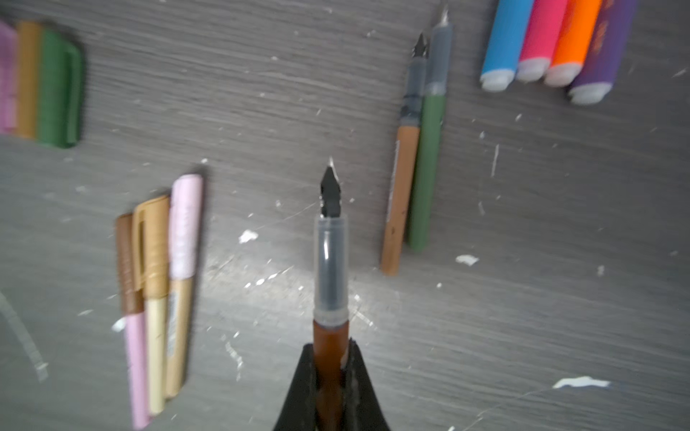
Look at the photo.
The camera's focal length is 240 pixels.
[request] The pink cap located at x=188, y=186 length?
Options: 14 millimeters | 58 millimeters | 7 millimeters | 28 millimeters
[reply] 58 millimeters
[request] Checking: how far is the brown cap located at x=130, y=295 from my camera right now?
Options: 146 millimeters | 244 millimeters | 406 millimeters
[reply] 146 millimeters
[request] In this picture, how far from the camera is the tan pen located at x=149, y=226?
Options: 139 millimeters | 95 millimeters
[reply] 139 millimeters
